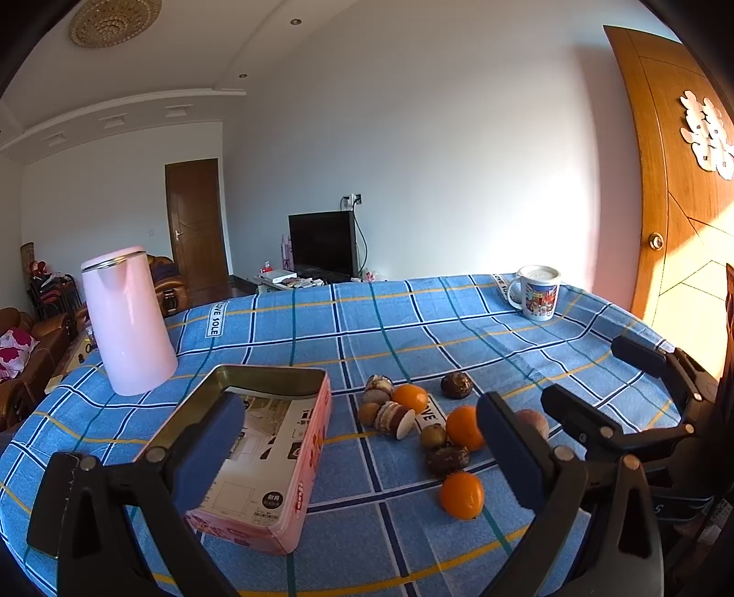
quick q: the spot at pixel (484, 216) farther from cam than the spot at pixel (284, 443)? (yes/no) yes
distance from camera to the spot at pixel (363, 476) (centimetres)? about 21.9 cm
camera to the spot at pixel (453, 445) distance pls
Report lengths in centimetres. about 22.2 cm
